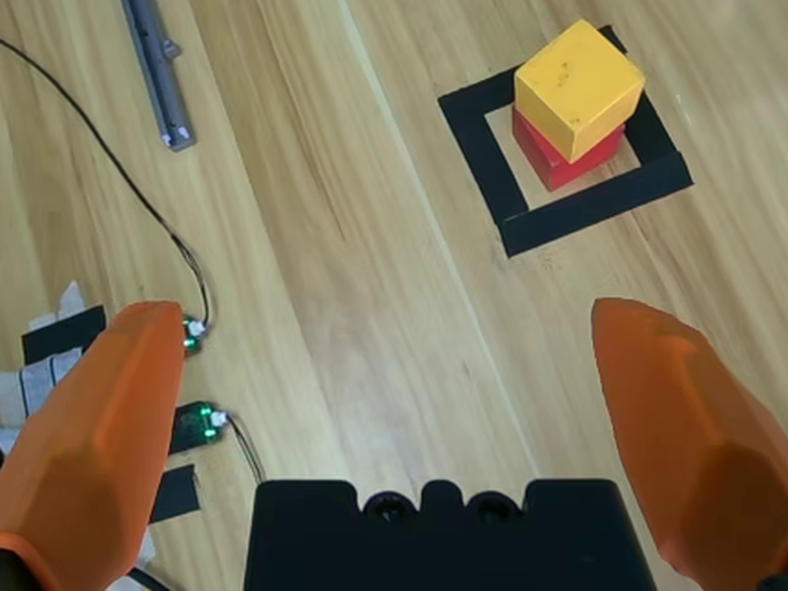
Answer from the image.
**how wide is the yellow cube @ 577,88, more than 1in? Return JSON.**
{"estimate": true}

